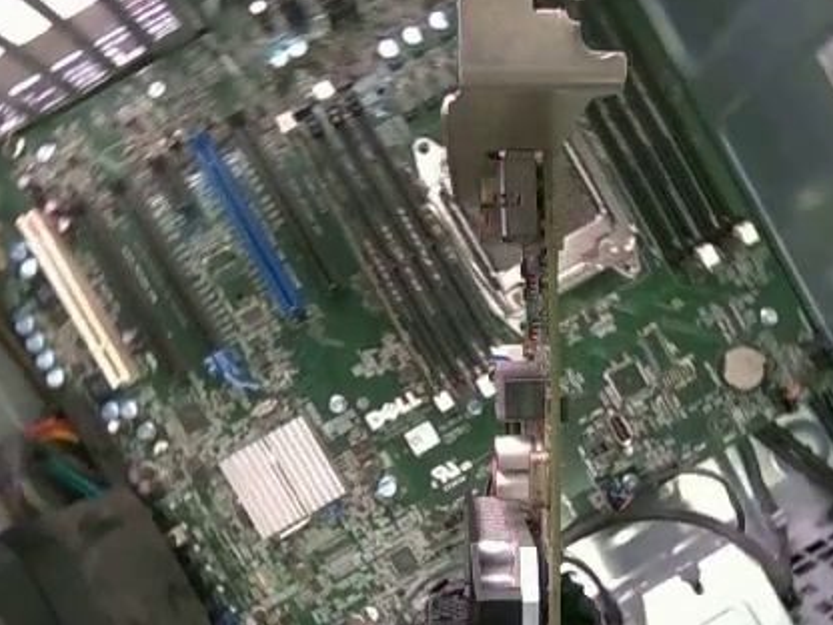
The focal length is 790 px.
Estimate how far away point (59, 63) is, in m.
0.326
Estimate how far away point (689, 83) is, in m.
0.361
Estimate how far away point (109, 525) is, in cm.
30.6
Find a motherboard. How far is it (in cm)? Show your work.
Pixel: (253, 275)
Edge pixels: (94, 412), (687, 102)
Size in pixels = sqrt((687 - 94)^2 + (412 - 102)^2) = 669 px
Actual size ≈ 30.6 cm
Depth = focal length * actual size / size in pixels = 790 * 30.6 / 669 = 36.1 cm
